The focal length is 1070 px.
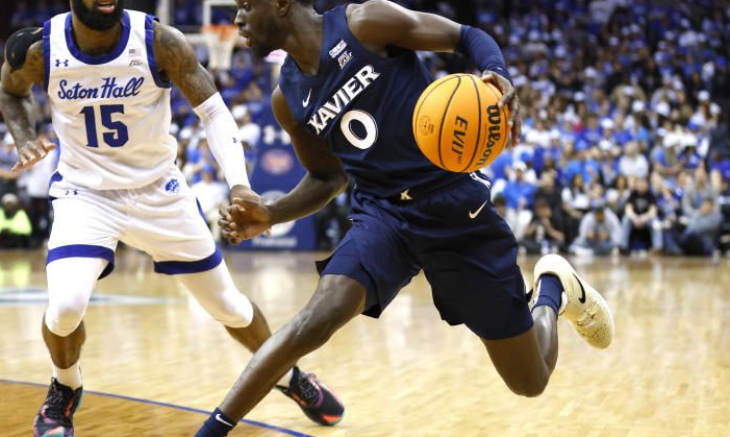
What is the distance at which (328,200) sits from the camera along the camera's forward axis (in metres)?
4.58

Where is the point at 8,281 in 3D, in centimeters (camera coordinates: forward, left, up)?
(1263, 427, -75)

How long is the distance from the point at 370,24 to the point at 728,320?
6215 mm

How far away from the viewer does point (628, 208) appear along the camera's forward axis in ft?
55.7

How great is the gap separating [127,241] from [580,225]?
1277 centimetres

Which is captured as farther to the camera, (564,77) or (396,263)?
(564,77)

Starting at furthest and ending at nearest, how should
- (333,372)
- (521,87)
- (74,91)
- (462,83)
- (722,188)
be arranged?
(521,87), (722,188), (333,372), (74,91), (462,83)

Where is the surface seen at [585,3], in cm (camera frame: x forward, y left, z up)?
(2461, -504, 490)

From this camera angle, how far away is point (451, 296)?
13.8ft

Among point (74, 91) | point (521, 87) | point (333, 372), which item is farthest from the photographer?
point (521, 87)

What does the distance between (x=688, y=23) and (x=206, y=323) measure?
16.5 meters

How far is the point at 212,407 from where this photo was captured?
18.6 feet

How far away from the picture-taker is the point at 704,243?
55.5ft

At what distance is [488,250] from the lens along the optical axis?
4205mm

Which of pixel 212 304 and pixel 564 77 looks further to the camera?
pixel 564 77

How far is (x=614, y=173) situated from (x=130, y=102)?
1359 cm

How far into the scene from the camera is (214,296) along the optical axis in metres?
5.06

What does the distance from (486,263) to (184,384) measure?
2.78 meters

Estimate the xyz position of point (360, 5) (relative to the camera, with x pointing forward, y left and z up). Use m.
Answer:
(4.22, 0.02, 0.84)

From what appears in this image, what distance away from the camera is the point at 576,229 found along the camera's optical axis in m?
17.1

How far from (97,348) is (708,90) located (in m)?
15.7

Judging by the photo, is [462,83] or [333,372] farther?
[333,372]

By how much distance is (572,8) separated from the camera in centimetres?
2455
